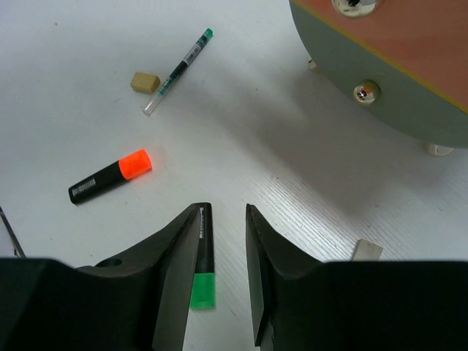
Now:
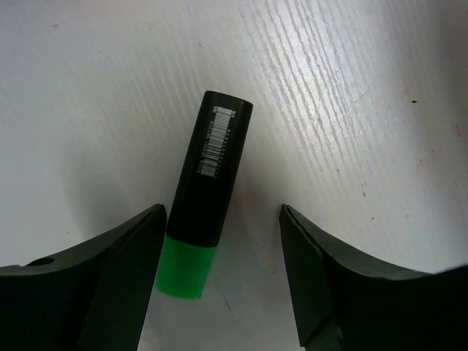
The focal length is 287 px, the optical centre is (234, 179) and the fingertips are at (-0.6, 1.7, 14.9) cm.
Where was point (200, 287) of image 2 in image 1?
[211, 296]
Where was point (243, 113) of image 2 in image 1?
[208, 207]
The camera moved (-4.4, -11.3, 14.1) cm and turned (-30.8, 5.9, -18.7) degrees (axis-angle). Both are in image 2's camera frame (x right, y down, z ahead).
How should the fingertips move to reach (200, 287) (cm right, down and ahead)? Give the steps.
In image 1: (211, 296)
Lens distortion: small
Corrected for the turn = (211, 296) rotated by (30.8, -5.9, 18.7) degrees = (173, 121)
Disparity in y = 121 − 287 = -166 px
Pixels from centre = 121 − 179 = -58 px
Depth = (focal length × move down − pixels from centre × move ahead) / disparity = (287 × (-11.3) − (-58) × 14.1) / (-166) = (-3243.1 − (-817.8)) / (-166) = -2425.3 / (-166) = 14.6 cm
Right of the camera = (x − centre x) × depth / focal length = (200 − 234) × 14.6 / 287 = -1.7 cm
Down from the camera = (y − centre y) × depth / focal length = (287 − 179) × 14.6 / 287 = 5.5 cm
From the fingertips = (right, down, depth) − fingertips = (-1.7, 5.5, 14.6) − (-0.6, 1.7, 14.9) = (-1.1, 3.8, -0.3) cm
If I closed now, would that point be between the fingertips? no
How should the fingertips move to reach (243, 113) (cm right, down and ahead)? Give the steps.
In image 1: (208, 207)
Lens distortion: small
Corrected for the turn = (208, 207) rotated by (30.8, -5.9, 18.7) degrees = (192, 29)
Disparity in y = 29 − 113 = -84 px
Pixels from centre = 29 − 179 = -150 px
Depth = (focal length × move down − pixels from centre × move ahead) / disparity = (287 × (-11.3) − (-150) × 14.1) / (-84) = (-3243.1 − (-2115)) / (-84) = -1128.1 / (-84) = 13.4 cm
Right of the camera = (x − centre x) × depth / focal length = (243 − 234) × 13.4 / 287 = 0.4 cm
Down from the camera = (y − centre y) × depth / focal length = (113 − 179) × 13.4 / 287 = -3.1 cm
From the fingertips = (right, down, depth) − fingertips = (0.4, -3.1, 13.4) − (-0.6, 1.7, 14.9) = (1.0, -4.8, -1.5) cm
If I closed now, would that point be between the fingertips? no
